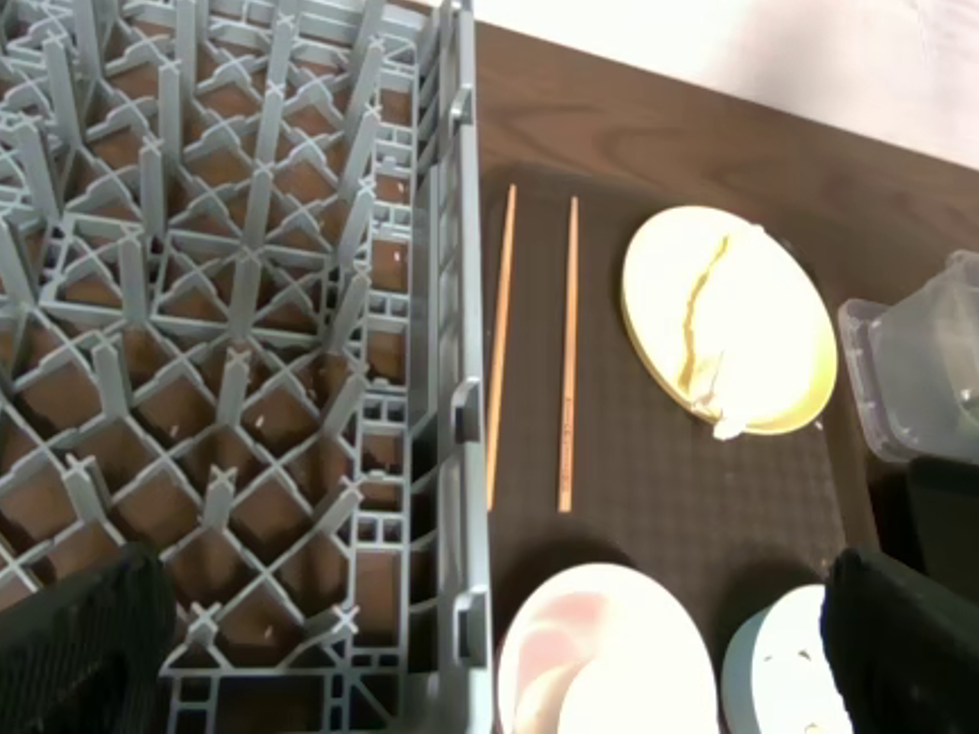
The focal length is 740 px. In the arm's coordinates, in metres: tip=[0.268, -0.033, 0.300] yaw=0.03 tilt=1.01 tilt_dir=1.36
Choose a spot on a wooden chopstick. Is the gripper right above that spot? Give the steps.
Wooden chopstick: at (506, 270)
Going straight down, the gripper lands at: (250, 692)
Offset right in the picture ≈ 0.128 m
Offset up in the picture ≈ 0.262 m
Picture right, in the arm's axes = (cos(yaw), sin(yaw)) = (cos(0.03), sin(0.03)) = (1.000, 0.030)
Picture up, in the arm's axes = (-sin(yaw), cos(yaw)) = (-0.030, 1.000)
Move = offset right · picture right + offset up · picture up = 0.128 · (1.000, 0.030) + 0.262 · (-0.030, 1.000) = (0.120, 0.266) m
New position = tip + move = (0.268, -0.033) + (0.120, 0.266) = (0.388, 0.233) m
Length of the move = √(0.120² + 0.266²) = 0.292 m
Lined up (within 0.02 m)? 0.292 ≥ 0.02, so no
